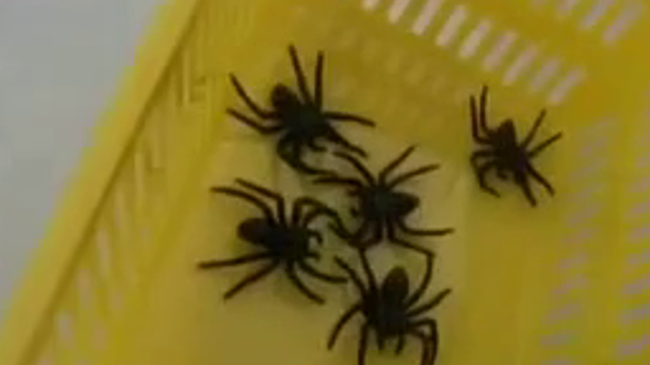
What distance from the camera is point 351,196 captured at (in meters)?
0.195

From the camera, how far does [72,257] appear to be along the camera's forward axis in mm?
121

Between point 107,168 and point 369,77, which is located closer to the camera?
point 107,168

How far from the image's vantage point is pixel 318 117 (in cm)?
19.9

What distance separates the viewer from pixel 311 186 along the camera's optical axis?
19.3cm

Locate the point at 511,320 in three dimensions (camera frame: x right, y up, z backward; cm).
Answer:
(4.5, -3.4, -19.4)

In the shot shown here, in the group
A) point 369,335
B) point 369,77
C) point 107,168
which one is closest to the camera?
point 107,168

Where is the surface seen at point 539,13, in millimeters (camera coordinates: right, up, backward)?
(54, 42, -204)

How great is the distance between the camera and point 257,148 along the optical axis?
7.56 inches

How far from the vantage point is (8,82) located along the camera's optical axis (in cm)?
18.7

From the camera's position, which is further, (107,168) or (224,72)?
(224,72)

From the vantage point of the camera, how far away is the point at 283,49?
0.205 metres

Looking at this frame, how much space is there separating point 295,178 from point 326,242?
0.016 meters

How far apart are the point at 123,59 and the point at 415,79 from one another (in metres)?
0.070

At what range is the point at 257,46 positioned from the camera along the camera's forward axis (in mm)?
202

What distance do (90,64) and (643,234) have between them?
128mm

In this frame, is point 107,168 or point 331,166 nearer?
point 107,168

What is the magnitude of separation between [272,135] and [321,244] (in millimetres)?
28

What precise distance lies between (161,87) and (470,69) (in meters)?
0.104

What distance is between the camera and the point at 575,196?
207 mm

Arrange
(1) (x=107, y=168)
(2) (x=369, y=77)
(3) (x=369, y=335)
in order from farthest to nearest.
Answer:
(2) (x=369, y=77)
(3) (x=369, y=335)
(1) (x=107, y=168)

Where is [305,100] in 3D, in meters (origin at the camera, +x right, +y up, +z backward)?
(-0.004, 0.019, -0.201)
